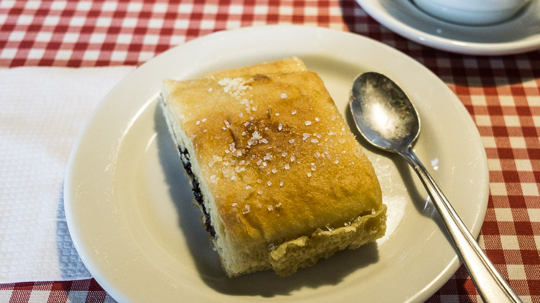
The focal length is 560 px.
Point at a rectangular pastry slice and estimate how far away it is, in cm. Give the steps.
Location: (273, 167)
Edges: (199, 78), (342, 248)
Size in pixels = √((342 - 199)² + (248 - 78)²) = 222 px
True size ≈ 8.7 cm
Distance from the camera = focal length × true size / size in pixels = 560 × 8.7 / 222 = 21.9 cm
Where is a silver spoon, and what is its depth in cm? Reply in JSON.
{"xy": [399, 138], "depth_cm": 25.6}
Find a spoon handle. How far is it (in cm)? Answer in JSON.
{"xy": [476, 261], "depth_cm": 20.8}
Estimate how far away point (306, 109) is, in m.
0.236
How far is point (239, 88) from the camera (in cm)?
24.1
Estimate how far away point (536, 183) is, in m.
0.260
